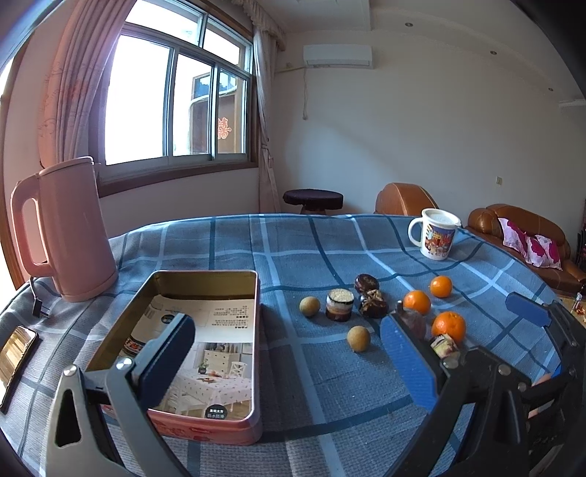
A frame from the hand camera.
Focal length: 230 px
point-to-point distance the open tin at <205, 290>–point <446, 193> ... 270.8 centimeters
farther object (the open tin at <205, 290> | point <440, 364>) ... The open tin at <205, 290>
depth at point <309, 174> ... 249.6 centimeters
